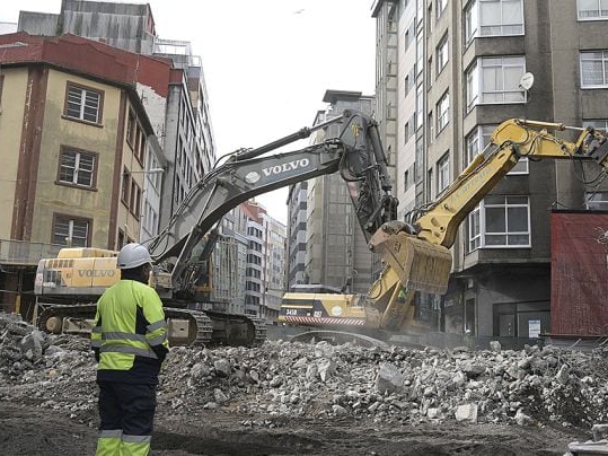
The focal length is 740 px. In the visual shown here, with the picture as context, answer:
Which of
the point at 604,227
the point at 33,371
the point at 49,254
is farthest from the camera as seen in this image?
the point at 49,254

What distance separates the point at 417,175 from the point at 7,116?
1744 centimetres

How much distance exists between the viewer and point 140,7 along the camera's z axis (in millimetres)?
49740

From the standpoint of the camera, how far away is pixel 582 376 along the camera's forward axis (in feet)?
36.7

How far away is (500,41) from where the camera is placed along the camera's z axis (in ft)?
84.6

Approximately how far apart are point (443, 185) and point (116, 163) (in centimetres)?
1336

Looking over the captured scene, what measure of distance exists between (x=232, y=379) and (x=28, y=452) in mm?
4544

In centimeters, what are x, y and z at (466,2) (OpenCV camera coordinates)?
(622, -862, 2783)

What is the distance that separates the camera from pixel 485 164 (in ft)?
53.2

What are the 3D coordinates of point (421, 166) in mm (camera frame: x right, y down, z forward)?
(5427, -2836, 33744)

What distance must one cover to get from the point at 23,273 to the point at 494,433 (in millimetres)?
22459

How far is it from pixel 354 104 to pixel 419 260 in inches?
2284

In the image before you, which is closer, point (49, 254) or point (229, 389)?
point (229, 389)

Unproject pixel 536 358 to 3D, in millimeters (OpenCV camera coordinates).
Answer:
(3557, 1997, 11027)

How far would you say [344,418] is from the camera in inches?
384

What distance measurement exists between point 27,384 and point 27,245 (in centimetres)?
1640

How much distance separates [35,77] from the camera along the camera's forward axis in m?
29.7

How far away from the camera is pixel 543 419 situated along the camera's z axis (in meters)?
9.47

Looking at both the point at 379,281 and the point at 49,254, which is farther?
the point at 49,254

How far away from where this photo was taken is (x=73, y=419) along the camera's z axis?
9467 millimetres

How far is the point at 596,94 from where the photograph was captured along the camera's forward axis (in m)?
24.1

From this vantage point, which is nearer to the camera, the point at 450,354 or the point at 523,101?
the point at 450,354

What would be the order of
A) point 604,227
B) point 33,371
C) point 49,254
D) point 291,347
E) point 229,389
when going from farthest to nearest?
point 49,254
point 604,227
point 291,347
point 33,371
point 229,389
